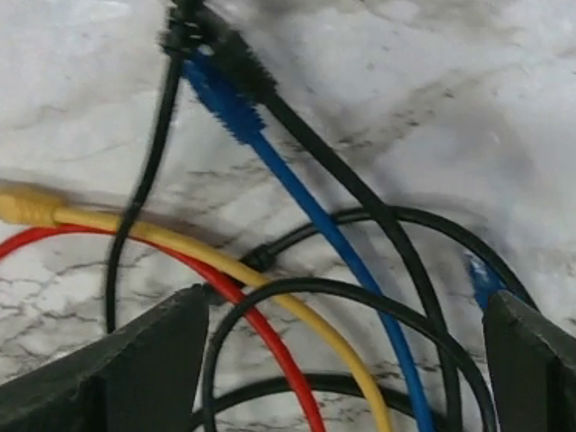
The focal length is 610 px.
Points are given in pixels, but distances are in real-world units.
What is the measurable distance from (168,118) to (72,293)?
9.5cm

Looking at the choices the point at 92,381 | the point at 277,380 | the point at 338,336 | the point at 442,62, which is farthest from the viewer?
the point at 277,380

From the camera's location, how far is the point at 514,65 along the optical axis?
195mm

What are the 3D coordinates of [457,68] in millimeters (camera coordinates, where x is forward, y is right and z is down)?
(201, 57, -50)

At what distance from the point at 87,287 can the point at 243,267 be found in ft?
0.253

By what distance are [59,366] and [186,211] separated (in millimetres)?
145

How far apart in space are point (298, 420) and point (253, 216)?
0.091m

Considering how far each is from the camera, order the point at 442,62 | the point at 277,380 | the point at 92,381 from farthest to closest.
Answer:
the point at 277,380, the point at 442,62, the point at 92,381

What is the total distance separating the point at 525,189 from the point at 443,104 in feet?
0.137

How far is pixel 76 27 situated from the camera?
236mm

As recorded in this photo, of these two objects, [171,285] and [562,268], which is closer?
[562,268]

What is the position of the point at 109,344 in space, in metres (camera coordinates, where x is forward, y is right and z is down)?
(0.112, -0.031, 0.023)

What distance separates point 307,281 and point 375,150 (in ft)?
0.171

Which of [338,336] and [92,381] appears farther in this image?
[338,336]

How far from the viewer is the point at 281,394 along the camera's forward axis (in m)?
0.257

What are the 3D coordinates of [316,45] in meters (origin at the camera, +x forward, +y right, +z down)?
(0.212, 0.010, -0.059)

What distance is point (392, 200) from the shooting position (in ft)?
0.721

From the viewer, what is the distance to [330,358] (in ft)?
0.806

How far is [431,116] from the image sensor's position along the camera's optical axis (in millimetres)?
208

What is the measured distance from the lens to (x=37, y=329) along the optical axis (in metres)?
0.282

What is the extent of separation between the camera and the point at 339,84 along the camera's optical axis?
214 mm

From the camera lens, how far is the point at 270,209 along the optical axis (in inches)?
9.24
